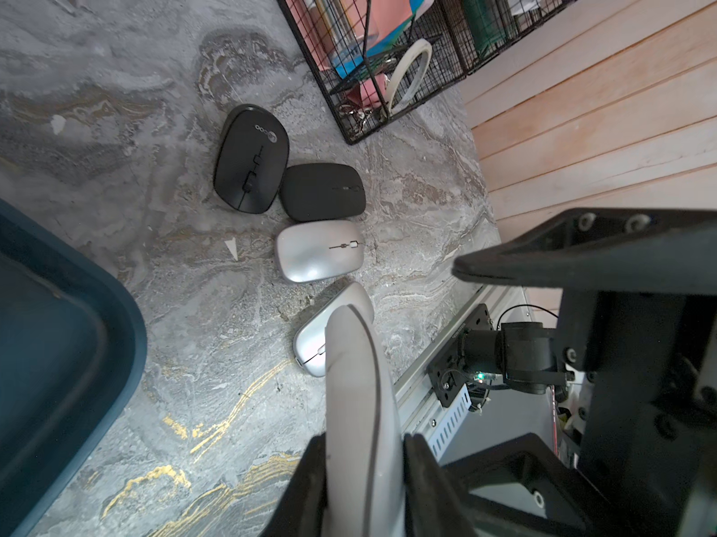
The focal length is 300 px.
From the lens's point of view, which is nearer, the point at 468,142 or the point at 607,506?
the point at 607,506

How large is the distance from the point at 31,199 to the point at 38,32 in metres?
0.11

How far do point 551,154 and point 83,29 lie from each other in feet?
2.18

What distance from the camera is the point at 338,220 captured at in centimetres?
33.4

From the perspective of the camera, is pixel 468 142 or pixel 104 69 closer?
pixel 104 69

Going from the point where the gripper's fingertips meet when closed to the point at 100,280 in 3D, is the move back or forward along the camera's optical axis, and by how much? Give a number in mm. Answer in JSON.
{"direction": "forward", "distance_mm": 67}

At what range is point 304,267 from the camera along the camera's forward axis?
298 millimetres

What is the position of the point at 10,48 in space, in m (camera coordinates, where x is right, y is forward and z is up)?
(-0.218, 0.197, 0.130)

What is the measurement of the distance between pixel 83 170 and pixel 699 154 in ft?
2.49

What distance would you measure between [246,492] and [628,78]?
2.396ft

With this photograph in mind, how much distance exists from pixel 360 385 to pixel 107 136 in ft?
0.85

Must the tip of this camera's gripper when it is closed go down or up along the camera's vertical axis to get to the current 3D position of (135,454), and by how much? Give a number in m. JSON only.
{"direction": "down", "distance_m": 0.070}

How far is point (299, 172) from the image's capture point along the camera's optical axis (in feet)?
1.01

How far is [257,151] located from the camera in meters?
0.27

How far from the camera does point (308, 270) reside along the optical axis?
0.988 feet

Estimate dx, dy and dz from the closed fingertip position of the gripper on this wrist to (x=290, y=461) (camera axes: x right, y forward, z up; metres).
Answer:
(-0.067, 0.189, -0.119)

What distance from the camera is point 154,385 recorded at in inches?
8.84

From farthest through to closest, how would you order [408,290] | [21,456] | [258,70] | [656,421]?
[408,290]
[258,70]
[21,456]
[656,421]

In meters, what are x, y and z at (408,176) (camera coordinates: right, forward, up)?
(0.075, 0.454, 0.128)

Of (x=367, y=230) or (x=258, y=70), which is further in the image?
(x=367, y=230)

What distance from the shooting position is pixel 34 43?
20.5 cm

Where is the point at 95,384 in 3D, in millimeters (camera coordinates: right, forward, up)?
(-168, 195, -69)

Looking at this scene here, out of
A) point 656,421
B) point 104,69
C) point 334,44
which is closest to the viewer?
point 656,421

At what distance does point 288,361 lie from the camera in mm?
296

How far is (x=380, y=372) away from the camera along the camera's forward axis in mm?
90

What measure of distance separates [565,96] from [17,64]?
27.05 inches

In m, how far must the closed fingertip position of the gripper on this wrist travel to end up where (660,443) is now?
0.11
